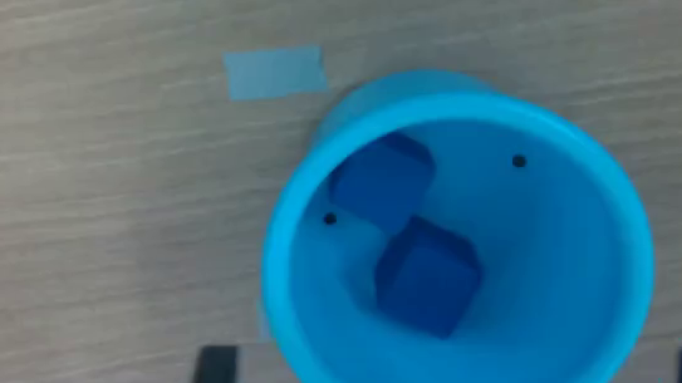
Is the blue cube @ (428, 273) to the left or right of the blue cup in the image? Left.
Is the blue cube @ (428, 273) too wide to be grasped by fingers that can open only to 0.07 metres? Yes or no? No.
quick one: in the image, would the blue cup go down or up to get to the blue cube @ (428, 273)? Down.
